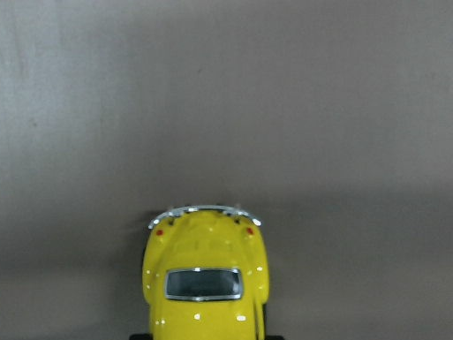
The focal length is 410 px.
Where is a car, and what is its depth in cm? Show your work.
Pixel: (204, 277)
Opposite edges: (150, 315), (263, 314)
Span in pixels = √((263 − 150)² + (315 − 314)²) = 113 px
Physical span ≈ 3.9 cm
Depth = focal length × physical span / span in pixels = 410 × 3.9 / 113 = 14.2 cm
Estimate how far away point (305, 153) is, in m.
0.163
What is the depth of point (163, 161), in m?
0.168
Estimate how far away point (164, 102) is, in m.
0.164
